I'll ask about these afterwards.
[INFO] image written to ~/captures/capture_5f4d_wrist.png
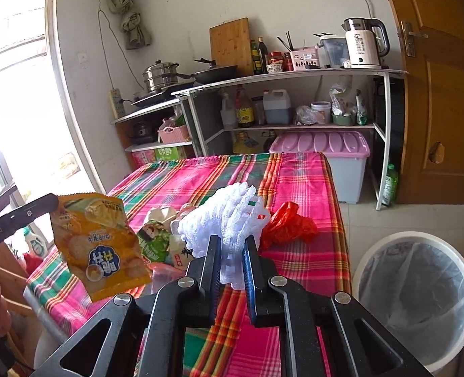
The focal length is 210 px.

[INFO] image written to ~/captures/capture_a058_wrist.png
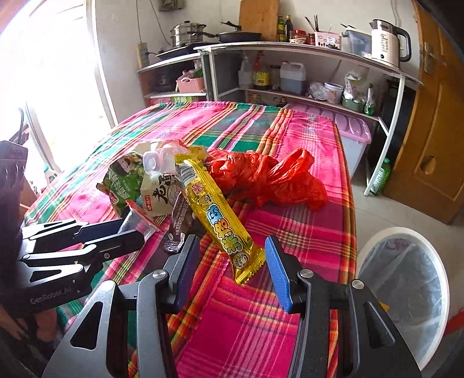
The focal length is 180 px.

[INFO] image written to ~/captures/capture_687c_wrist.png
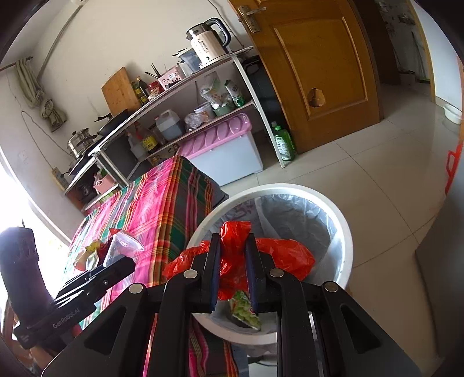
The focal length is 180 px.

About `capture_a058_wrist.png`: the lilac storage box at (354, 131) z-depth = 28.5 in
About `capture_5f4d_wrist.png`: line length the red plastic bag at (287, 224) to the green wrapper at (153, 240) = 7.6 in
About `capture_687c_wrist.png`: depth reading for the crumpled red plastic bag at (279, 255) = 4.9 in
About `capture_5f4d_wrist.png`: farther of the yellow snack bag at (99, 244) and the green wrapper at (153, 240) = The green wrapper
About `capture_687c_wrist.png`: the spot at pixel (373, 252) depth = 18.9 in
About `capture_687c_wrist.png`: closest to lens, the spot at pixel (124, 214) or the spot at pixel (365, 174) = The spot at pixel (124, 214)
